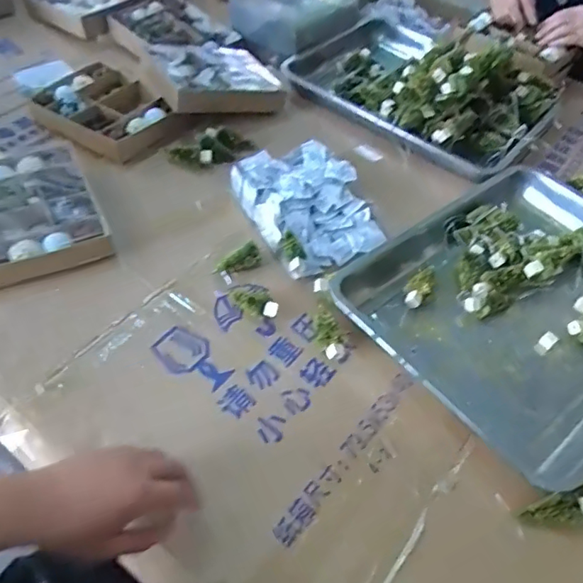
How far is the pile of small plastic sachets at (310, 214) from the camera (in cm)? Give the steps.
Endpoints: (262, 150), (323, 272)
True span ≈ 20.1 cm
Apparent span = √((323 - 262)² + (272 - 150)²) = 136 px
Focal length ≈ 540 px
Depth = focal length · true span / apparent span = 540 · 20.1 / 136 = 79.8 cm
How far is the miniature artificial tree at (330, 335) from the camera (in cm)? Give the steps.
Endpoints: (318, 305), (343, 360)
True span ≈ 7.5 cm
Apparent span = √((343 - 318)² + (360 - 305)²) = 60 px
Depth = focal length · true span / apparent span = 540 · 7.5 / 60 = 67.5 cm
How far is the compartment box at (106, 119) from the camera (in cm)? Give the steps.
Endpoints: (29, 102), (184, 121)
True span ≈ 26.2 cm
Apparent span = √((184 - 29)² + (121 - 102)²) = 156 px
Depth = focal length · true span / apparent span = 540 · 26.2 / 156 = 90.7 cm
